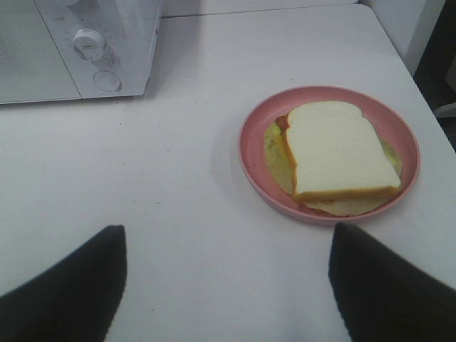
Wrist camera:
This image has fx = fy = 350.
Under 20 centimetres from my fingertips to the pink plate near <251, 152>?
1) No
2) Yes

1) No

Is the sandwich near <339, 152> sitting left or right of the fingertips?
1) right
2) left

1) right

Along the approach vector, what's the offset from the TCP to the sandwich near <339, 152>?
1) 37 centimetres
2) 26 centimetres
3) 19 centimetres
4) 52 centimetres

2) 26 centimetres

